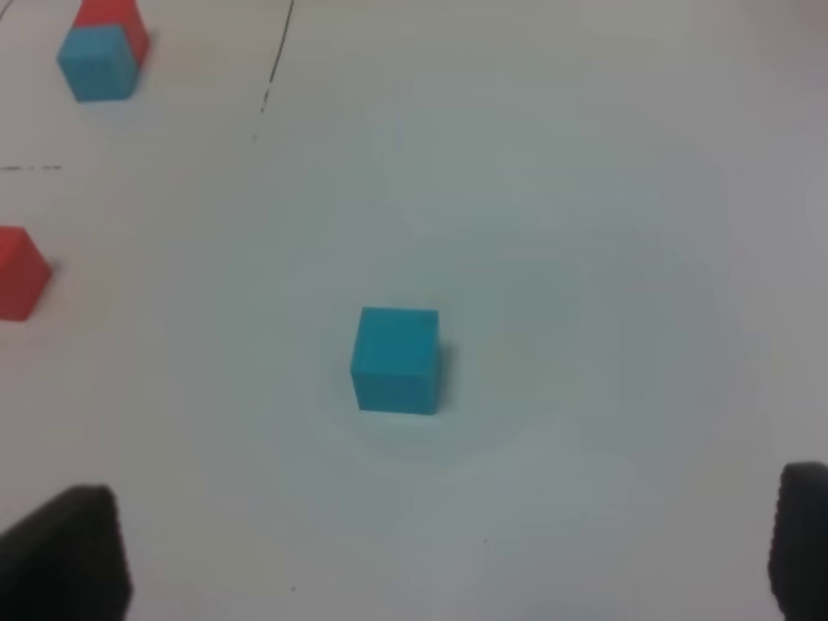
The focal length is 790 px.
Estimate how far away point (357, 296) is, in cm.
46.2
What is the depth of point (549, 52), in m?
0.611
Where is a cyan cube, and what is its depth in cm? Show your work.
Location: (397, 361)
Endpoints: (392, 411), (398, 308)
Size in pixels = sqrt((398 - 392)**2 + (411 - 308)**2) = 103 px
True size ~ 5.4 cm
Depth = focal length * true size / size in pixels = 790 * 5.4 / 103 = 41.4 cm
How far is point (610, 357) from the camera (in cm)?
42.9
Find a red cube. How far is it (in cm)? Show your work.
Location: (20, 272)
Endpoints: (26, 232), (26, 318)
Size in pixels = 318 - 232 = 86 px
True size ~ 5.0 cm
Depth = focal length * true size / size in pixels = 790 * 5.0 / 86 = 45.9 cm
